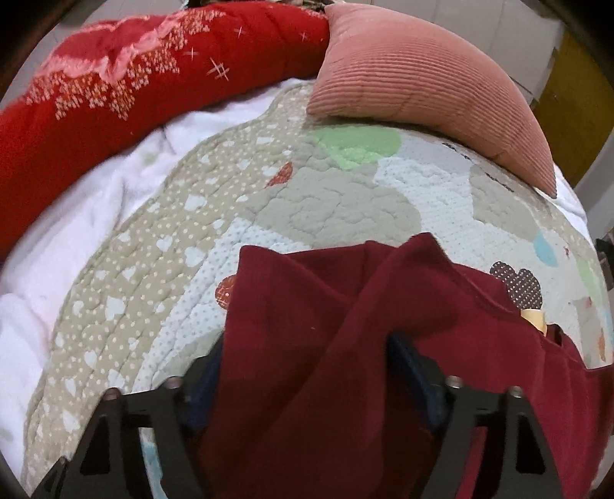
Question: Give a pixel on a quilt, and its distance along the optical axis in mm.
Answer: 161,268, 132 millimeters

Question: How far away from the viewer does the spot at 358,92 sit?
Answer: Roughly 174 millimeters.

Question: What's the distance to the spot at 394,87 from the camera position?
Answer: Roughly 168 millimeters.

